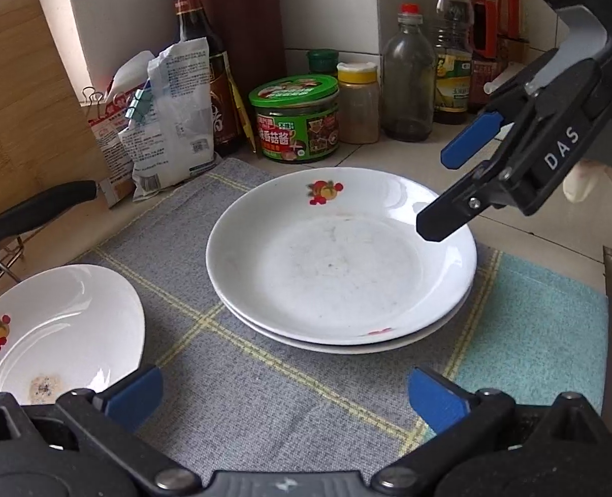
### Is the spot at (80,240) nearer than 50 centimetres to the camera or not?
Yes.

### From this vantage point, how far off is the grey checked cloth near (270,384)? Round it. Say it as you would aloud.
Twenty-one centimetres.

### Give me the direct distance from the spot at (210,268) to the grey checked cloth near (270,384). Round it. Say it as you would aloud.
Eight centimetres.

### What's the range from the camera to the knife near (32,217)? Round it. Say it as you would aloud.
Twenty-seven centimetres.

### Would the spot at (482,62) be farther from the viewpoint than the spot at (210,268)?
Yes.

### Pick the farther one: the spot at (138,110) or the spot at (223,129).
The spot at (223,129).

### Looking at this photo, is the spot at (267,105) farther from the camera than the spot at (213,367)?
Yes.

